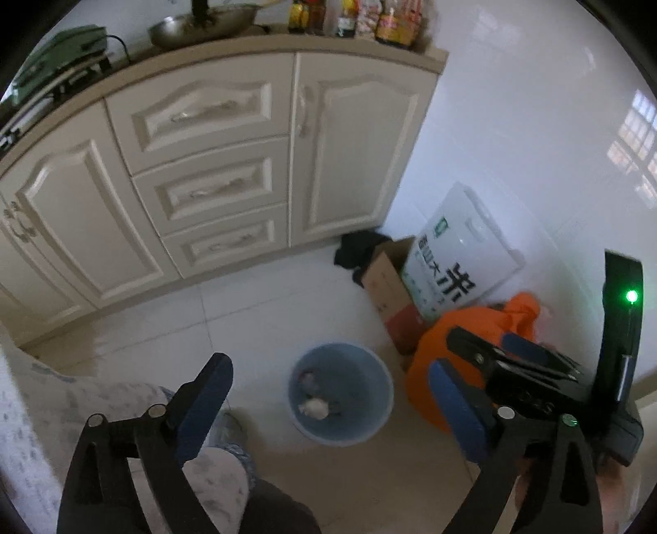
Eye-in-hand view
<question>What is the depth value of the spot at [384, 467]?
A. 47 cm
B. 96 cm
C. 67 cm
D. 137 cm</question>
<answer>C</answer>
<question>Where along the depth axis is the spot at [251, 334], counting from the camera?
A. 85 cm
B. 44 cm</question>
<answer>A</answer>
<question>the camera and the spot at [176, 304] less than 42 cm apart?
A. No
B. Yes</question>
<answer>A</answer>
